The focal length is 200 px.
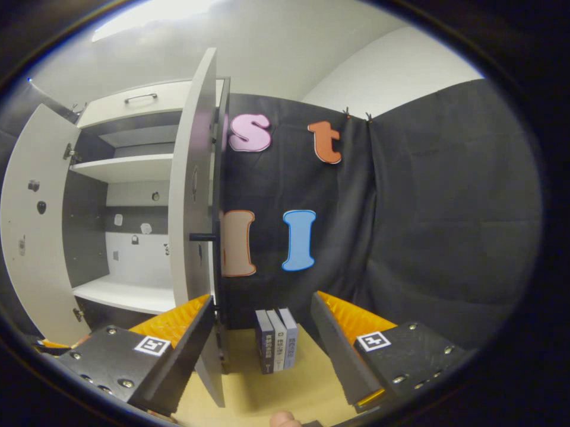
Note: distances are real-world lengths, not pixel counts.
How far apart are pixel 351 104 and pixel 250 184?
4.271 ft

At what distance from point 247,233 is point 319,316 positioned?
716 mm

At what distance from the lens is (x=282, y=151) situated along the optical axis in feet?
2.849

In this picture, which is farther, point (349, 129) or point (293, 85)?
point (293, 85)

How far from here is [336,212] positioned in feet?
2.994

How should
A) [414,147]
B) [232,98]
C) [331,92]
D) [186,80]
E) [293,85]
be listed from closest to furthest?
[186,80] < [414,147] < [232,98] < [331,92] < [293,85]

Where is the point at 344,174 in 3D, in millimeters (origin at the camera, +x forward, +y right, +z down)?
(927, 305, -223)

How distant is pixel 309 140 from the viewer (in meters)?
0.908

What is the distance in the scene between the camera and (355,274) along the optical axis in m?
0.923

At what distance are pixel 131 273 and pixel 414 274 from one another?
1.242 metres

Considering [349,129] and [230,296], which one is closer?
[230,296]

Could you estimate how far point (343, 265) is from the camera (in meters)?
0.904

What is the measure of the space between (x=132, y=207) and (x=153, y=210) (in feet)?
0.366

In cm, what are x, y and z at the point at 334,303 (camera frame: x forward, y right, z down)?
(12.9, 4.0, 7.7)

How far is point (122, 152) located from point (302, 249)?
1018 millimetres

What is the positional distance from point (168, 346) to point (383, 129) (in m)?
1.194

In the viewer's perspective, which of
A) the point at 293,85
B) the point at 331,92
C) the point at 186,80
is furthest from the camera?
the point at 293,85

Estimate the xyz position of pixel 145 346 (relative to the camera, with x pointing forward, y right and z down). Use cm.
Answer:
(5.1, -6.3, 7.3)

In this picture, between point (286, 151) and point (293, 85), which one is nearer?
point (286, 151)

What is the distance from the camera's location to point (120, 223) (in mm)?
615

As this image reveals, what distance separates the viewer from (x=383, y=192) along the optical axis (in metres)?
0.879

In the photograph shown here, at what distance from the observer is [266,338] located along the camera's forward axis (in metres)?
0.432

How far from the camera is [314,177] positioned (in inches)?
35.44
